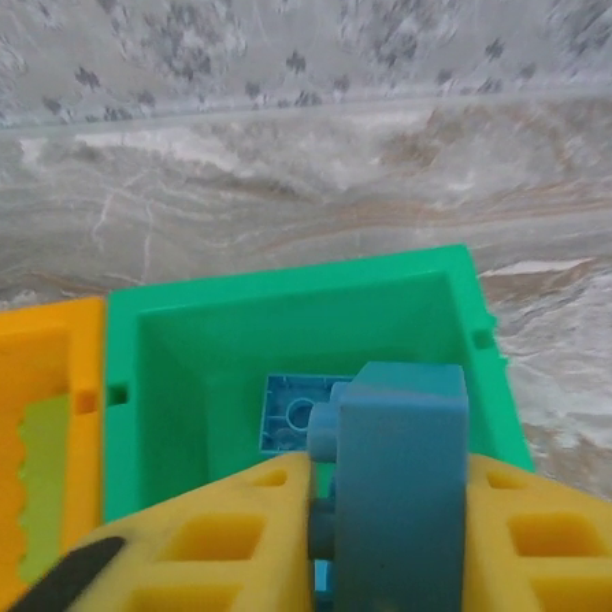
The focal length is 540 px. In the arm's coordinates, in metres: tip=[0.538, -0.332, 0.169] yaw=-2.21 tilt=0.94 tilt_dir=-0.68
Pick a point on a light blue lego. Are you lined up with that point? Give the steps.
Light blue lego: pixel (399, 462)
Going straight down, the gripper lands at: (385, 486)
Offset right in the image ≈ 0.002 m
Offset up in the image ≈ 0.001 m
Image right, in the arm's axes = (cos(yaw), sin(yaw)) = (cos(-2.21), sin(-2.21)) = (-0.597, -0.803)
Image up, in the arm's axes = (-sin(yaw), cos(yaw)) = (0.803, -0.597)
Move = offset right · image right + offset up · image up = 0.002 · (-0.597, -0.803) + 0.001 · (0.803, -0.597) = (0.000, -0.002) m
Goal = tip + move = (0.538, -0.332) + (0.000, -0.002) = (0.538, -0.334) m
Distance to move = √(0.000² + (-0.002)²) = 0.002 m
Lined up (within 0.02 m)? 0.002 < 0.02, so yes
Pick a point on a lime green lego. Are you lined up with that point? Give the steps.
Lime green lego: pixel (43, 489)
Going straight down, the gripper lands at: (385, 486)
Offset right in the image ≈ -0.114 m
Offset up in the image ≈ 0.010 m
Image right, in the arm's axes = (cos(yaw), sin(yaw)) = (cos(-2.21), sin(-2.21)) = (-0.597, -0.803)
Image up, in the arm's axes = (-sin(yaw), cos(yaw)) = (0.803, -0.597)
Move = offset right · image right + offset up · image up = -0.114 · (-0.597, -0.803) + 0.010 · (0.803, -0.597) = (0.076, 0.086) m
Goal = tip + move = (0.538, -0.332) + (0.076, 0.086) = (0.614, -0.246) m
Distance to move = √(0.076² + 0.086²) = 0.115 m
Lined up (within 0.02 m)? 0.115 ≥ 0.02, so no
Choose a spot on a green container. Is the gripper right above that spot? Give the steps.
Green container: pixel (289, 277)
Going straight down, the gripper lands at: (385, 486)
Offset right in the image ≈ -0.028 m
Offset up in the image ≈ 0.071 m
Image right, in the arm's axes = (cos(yaw), sin(yaw)) = (cos(-2.21), sin(-2.21)) = (-0.597, -0.803)
Image up, in the arm's axes = (-sin(yaw), cos(yaw)) = (0.803, -0.597)
Move = offset right · image right + offset up · image up = -0.028 · (-0.597, -0.803) + 0.071 · (0.803, -0.597) = (0.074, -0.020) m
Goal = tip + move = (0.538, -0.332) + (0.074, -0.020) = (0.612, -0.352) m
Distance to move = √(0.074² + (-0.020)²) = 0.077 m
Lined up (within 0.02 m)? 0.077 ≥ 0.02, so no
